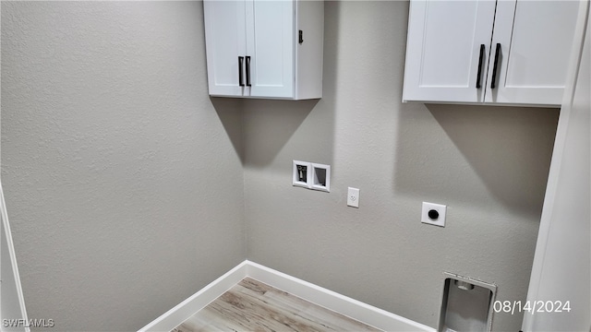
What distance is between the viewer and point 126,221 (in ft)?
5.56

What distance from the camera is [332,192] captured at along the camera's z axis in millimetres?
2070

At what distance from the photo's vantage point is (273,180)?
2.29 meters

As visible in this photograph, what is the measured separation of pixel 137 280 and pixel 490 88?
6.28 feet

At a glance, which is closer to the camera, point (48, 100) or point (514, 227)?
point (48, 100)

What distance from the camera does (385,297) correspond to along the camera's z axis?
202 cm

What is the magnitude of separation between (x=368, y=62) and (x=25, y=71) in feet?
4.99

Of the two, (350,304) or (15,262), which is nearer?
(15,262)

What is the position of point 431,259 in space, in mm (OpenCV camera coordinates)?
(741, 510, 1825)

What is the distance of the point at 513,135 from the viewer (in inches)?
59.8

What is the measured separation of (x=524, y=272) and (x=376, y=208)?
0.76 meters

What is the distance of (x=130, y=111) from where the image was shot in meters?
1.63

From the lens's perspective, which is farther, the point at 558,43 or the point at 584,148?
the point at 558,43

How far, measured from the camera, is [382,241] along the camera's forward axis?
77.0 inches

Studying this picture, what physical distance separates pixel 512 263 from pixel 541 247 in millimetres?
472

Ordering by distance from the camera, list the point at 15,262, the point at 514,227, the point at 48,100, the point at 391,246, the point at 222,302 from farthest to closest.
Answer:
the point at 222,302
the point at 391,246
the point at 514,227
the point at 48,100
the point at 15,262

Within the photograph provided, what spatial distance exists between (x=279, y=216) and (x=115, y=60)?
1.35 metres

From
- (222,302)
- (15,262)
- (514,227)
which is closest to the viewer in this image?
(15,262)

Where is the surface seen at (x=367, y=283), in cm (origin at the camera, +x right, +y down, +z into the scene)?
(44, 73, 207)

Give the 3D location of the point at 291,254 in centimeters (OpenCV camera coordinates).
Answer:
(-3, 61, 234)

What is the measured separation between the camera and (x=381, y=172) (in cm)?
188

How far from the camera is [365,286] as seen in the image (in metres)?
2.08

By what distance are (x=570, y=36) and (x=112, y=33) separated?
180 centimetres
